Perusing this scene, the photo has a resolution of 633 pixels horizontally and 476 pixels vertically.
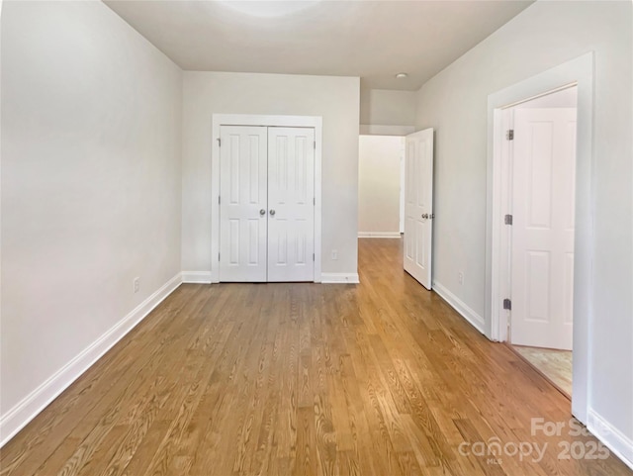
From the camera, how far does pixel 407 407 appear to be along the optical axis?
214cm

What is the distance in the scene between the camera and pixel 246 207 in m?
4.74

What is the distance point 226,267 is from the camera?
479cm

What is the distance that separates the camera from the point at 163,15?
9.64 feet

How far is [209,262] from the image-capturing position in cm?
477

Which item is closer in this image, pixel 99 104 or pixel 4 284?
pixel 4 284

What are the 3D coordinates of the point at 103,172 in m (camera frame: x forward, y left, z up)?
(2.78, 1.62, 0.50)

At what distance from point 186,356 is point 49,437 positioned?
0.97 m

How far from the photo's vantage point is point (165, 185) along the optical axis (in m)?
4.11

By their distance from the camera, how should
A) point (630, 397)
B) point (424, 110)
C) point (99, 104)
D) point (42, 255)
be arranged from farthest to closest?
1. point (424, 110)
2. point (99, 104)
3. point (42, 255)
4. point (630, 397)

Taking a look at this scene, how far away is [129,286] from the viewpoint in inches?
128

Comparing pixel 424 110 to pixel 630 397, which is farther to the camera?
pixel 424 110

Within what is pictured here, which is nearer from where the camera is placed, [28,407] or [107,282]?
[28,407]

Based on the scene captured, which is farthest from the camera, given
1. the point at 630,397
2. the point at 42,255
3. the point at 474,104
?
the point at 474,104

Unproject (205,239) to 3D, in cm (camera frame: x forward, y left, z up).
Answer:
(474, 144, -3)

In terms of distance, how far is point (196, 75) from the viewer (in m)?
4.54

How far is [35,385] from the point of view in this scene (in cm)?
207

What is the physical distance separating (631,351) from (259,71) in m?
4.33

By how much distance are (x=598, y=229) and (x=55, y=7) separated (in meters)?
3.36

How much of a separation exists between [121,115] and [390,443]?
3.11 meters

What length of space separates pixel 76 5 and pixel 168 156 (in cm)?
188

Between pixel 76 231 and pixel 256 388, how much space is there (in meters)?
1.59

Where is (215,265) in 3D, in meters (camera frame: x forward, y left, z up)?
(4.75, 1.32, -0.36)
